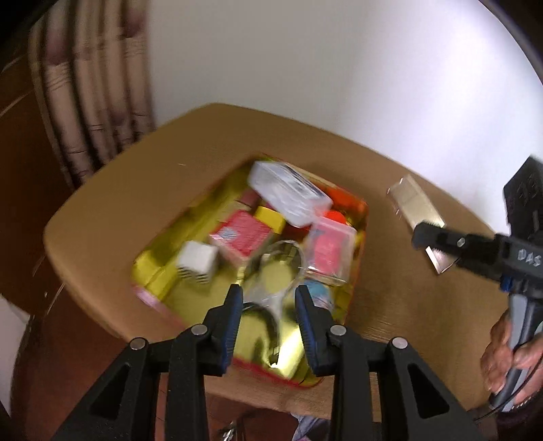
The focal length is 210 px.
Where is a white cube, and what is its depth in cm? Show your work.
Location: (197, 257)
Opposite edges: (192, 278), (201, 242)
Apparent span = √((201 − 192)² + (278 − 242)²) = 37 px
Real span ≈ 3.8 cm
Distance = focal length × real span / apparent span = 210 × 3.8 / 37 = 21.6 cm
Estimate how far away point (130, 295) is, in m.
0.19
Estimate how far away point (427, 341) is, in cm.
20.0
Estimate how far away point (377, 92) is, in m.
0.39
